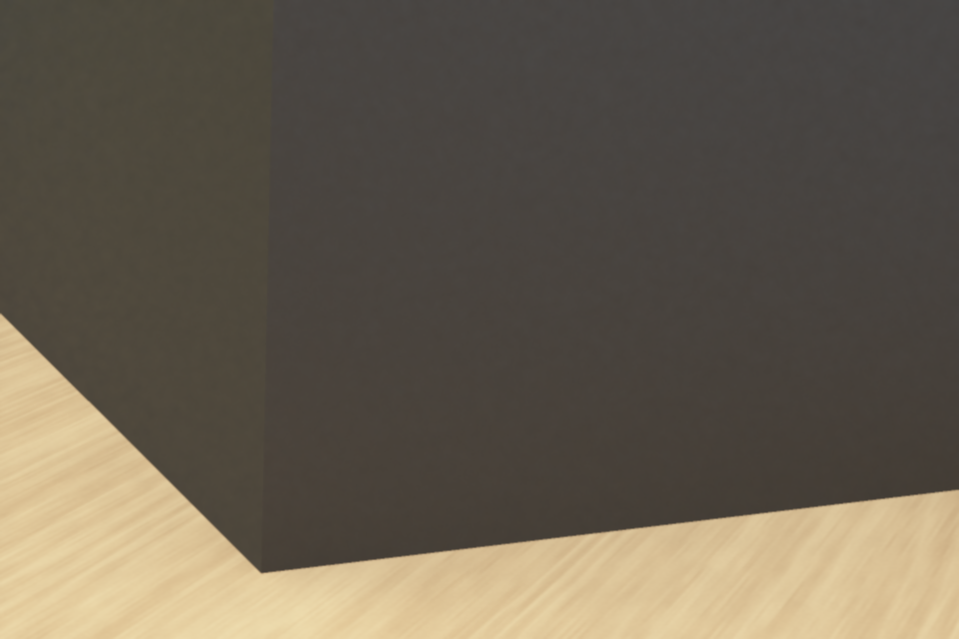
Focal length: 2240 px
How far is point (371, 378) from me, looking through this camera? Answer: 35.6 cm
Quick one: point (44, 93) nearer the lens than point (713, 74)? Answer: No
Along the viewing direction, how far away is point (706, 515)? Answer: 39.0 cm
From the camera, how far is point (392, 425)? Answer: 35.9 cm
